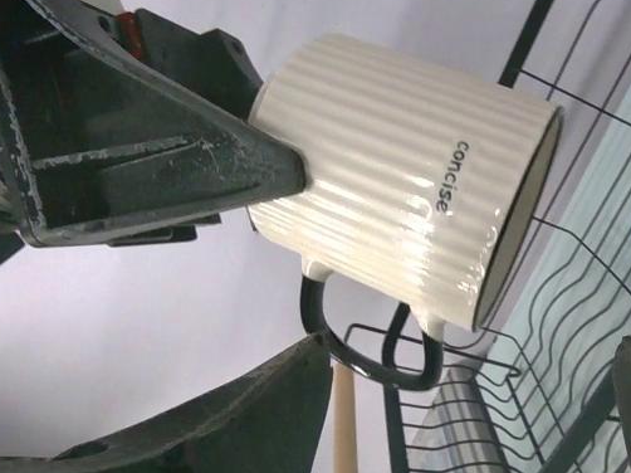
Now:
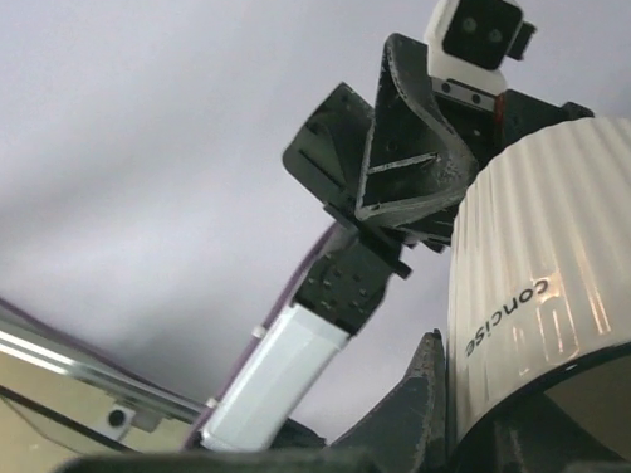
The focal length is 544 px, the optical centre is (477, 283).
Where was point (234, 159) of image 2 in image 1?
out of view
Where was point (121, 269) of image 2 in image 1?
out of view
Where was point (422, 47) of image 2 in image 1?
out of view
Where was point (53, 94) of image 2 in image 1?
out of view
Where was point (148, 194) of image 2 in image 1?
out of view
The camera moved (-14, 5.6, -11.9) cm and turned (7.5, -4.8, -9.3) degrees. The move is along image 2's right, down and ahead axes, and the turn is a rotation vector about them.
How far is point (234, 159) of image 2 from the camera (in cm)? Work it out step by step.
Match in image 1: out of view, so can't triangulate
Estimated depth ≈ 70.1 cm
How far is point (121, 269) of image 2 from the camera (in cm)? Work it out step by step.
Match in image 1: out of view, so can't triangulate
Estimated depth ≈ 74.0 cm
